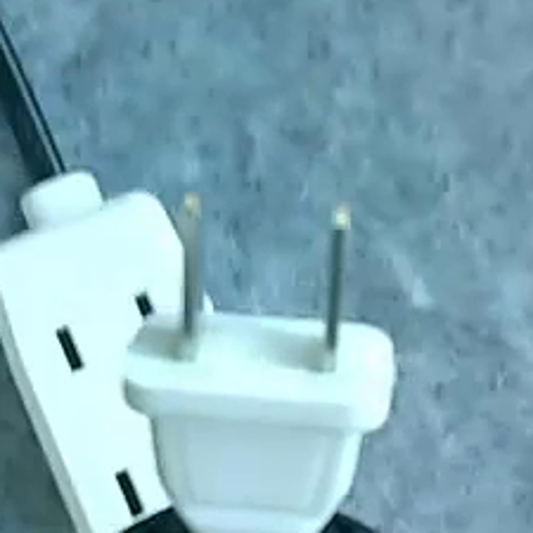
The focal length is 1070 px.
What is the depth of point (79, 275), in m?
0.144
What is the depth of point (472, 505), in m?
0.167
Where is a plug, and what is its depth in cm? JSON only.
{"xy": [259, 403], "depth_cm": 8.7}
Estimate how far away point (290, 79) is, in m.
0.166
